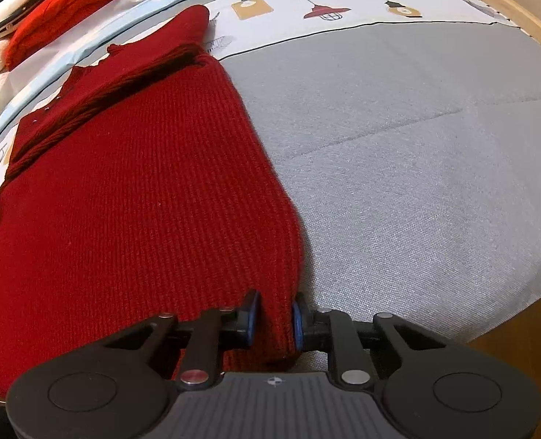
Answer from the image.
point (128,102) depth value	29 centimeters
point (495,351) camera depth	12 centimeters
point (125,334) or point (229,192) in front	Point (125,334)
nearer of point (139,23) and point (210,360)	Point (210,360)
